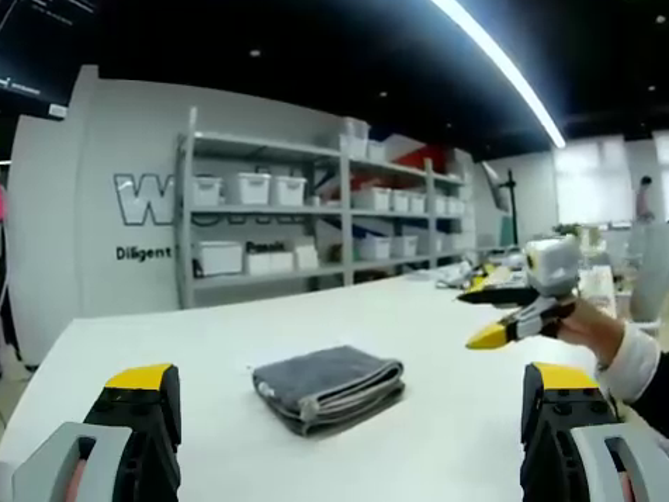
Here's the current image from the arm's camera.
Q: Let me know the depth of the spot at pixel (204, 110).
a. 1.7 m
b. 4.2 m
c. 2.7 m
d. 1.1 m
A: c. 2.7 m
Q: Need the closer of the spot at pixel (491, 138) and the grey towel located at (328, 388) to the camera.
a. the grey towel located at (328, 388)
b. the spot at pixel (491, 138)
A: a. the grey towel located at (328, 388)
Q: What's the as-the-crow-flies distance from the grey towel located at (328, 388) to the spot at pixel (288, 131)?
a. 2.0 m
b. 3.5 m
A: b. 3.5 m
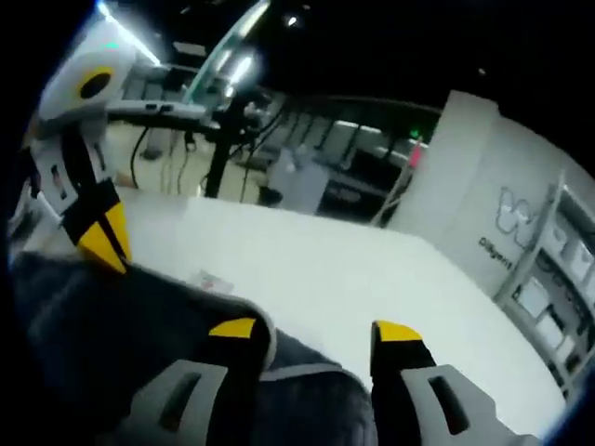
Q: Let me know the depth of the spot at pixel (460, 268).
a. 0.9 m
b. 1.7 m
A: b. 1.7 m
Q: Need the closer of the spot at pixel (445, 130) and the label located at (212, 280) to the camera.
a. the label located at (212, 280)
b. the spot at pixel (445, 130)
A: a. the label located at (212, 280)
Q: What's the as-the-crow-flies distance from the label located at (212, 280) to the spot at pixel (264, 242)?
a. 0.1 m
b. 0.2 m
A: a. 0.1 m
